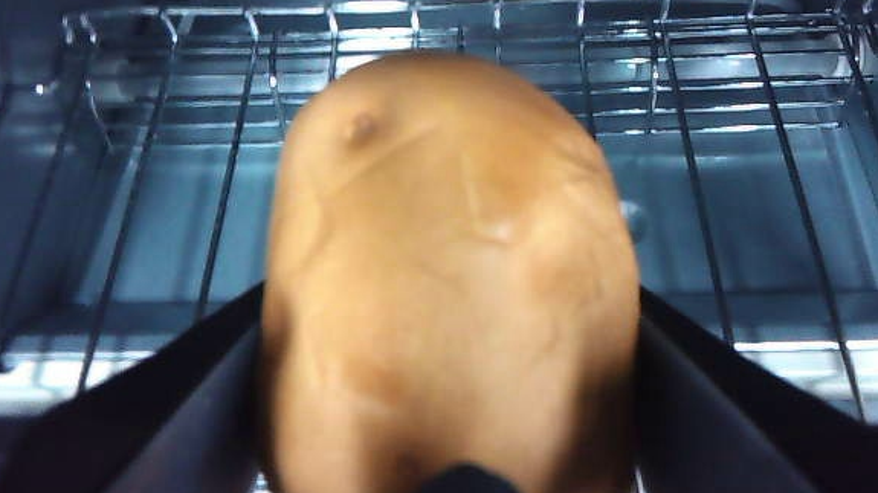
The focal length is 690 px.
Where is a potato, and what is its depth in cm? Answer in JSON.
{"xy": [449, 280], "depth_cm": 8.2}
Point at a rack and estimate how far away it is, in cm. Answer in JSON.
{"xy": [582, 35], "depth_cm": 23.2}
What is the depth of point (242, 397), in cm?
9.9
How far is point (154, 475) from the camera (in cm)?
7.7
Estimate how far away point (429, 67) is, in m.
0.097
